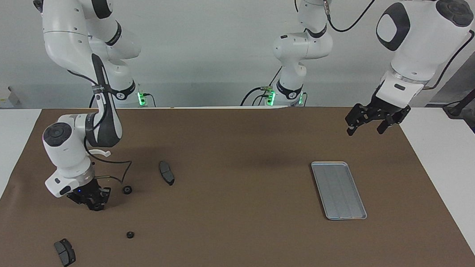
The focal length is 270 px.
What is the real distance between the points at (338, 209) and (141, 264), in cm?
68.5
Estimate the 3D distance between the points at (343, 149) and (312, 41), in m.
0.458
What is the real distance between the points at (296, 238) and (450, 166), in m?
0.733
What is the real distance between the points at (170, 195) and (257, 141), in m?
0.429
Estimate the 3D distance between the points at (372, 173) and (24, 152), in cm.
135.9
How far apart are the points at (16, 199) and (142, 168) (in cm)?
44.2
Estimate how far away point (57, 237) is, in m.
0.885
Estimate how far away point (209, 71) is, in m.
1.839
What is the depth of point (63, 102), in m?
1.962
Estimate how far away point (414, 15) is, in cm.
55.0
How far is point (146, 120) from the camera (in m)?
1.202
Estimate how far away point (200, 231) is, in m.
0.904
